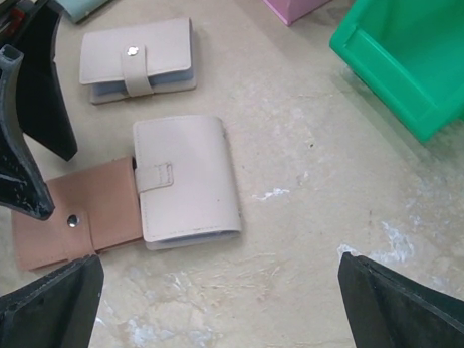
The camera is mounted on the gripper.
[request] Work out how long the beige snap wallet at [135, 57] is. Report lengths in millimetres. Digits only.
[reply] 104
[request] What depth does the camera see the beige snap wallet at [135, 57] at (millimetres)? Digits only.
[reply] 398
